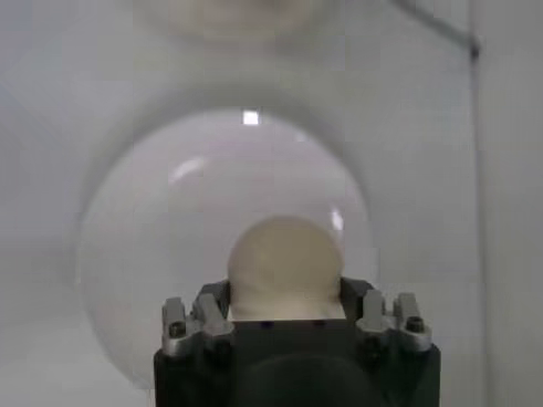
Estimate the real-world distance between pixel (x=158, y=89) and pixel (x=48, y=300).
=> 24.7 cm.
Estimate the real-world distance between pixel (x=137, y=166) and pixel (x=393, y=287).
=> 33.0 cm.
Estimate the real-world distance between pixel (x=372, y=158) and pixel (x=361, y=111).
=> 6.2 cm.
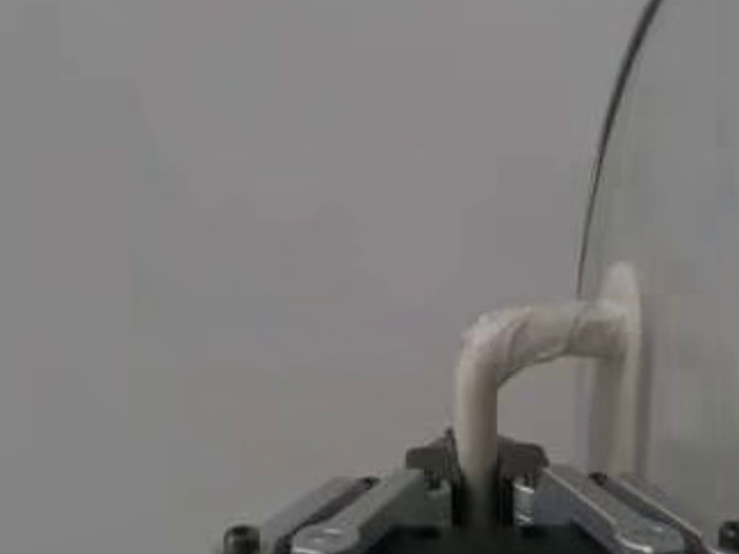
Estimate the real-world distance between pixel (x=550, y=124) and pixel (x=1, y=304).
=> 40.6 cm.
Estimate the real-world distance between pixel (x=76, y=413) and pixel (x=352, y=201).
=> 25.3 cm.
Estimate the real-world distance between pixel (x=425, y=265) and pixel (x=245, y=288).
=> 12.8 cm.
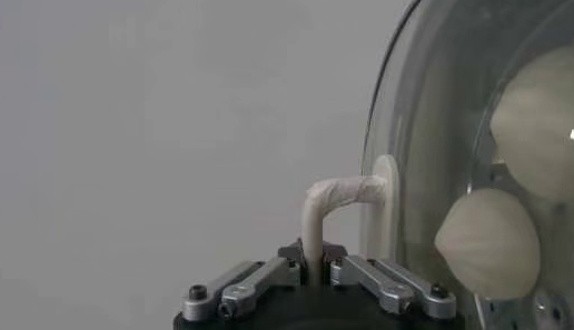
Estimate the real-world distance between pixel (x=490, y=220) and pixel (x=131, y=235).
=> 44.5 cm.
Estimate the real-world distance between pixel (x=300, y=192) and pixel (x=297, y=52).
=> 18.8 cm.
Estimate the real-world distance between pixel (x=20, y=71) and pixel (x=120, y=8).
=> 16.4 cm.
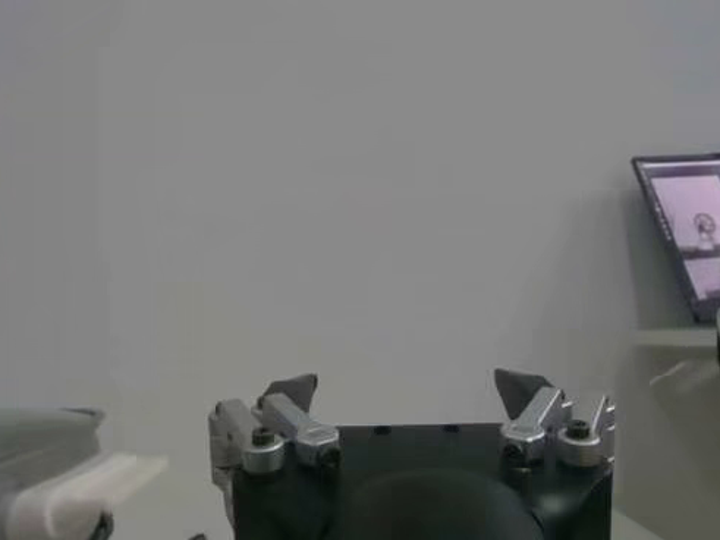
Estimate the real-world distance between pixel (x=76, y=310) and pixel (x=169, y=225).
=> 15.1 cm.
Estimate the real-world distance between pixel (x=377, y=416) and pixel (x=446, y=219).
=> 27.8 cm.
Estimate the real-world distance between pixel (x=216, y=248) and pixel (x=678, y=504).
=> 71.6 cm.
